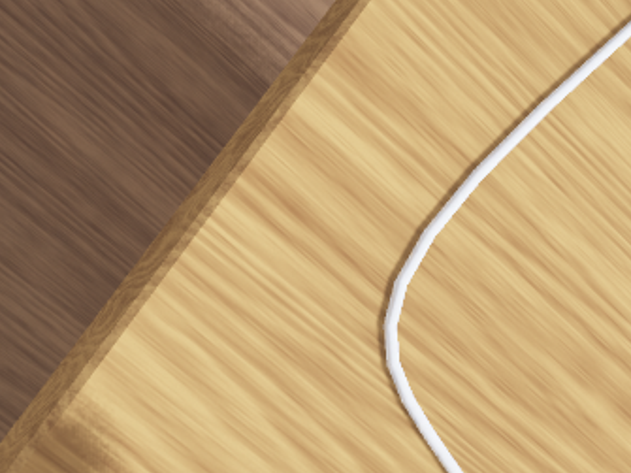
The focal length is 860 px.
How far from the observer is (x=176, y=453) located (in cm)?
19.6

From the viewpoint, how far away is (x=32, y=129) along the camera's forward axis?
1.04 meters

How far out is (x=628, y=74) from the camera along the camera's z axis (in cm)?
27.0

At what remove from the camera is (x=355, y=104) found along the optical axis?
0.23 m

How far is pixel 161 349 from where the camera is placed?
197mm

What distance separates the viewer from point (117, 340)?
192 millimetres

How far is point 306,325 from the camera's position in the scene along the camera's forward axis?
21.5 centimetres

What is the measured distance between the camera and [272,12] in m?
1.21

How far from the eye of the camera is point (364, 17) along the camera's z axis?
23.0cm
